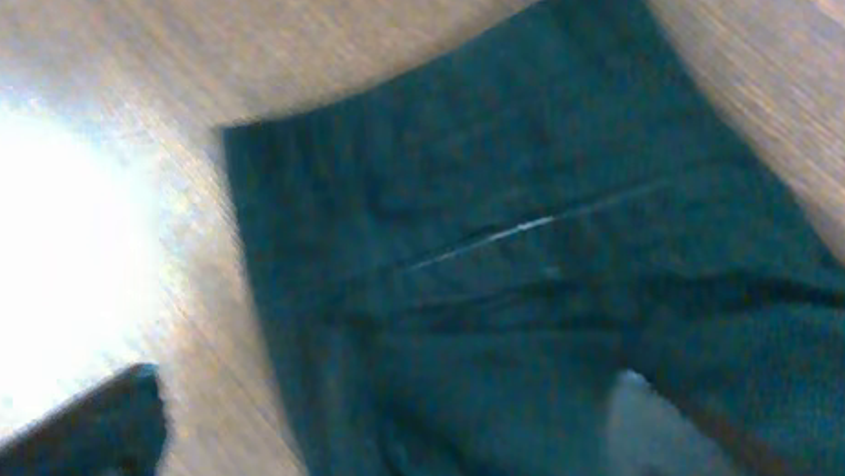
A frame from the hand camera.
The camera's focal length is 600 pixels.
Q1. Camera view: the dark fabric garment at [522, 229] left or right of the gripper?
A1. Right.

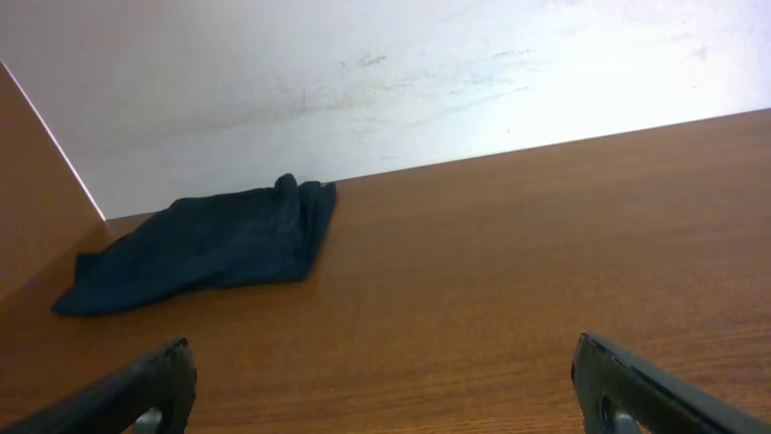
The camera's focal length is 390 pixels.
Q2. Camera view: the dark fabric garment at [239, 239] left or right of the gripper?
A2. Left.

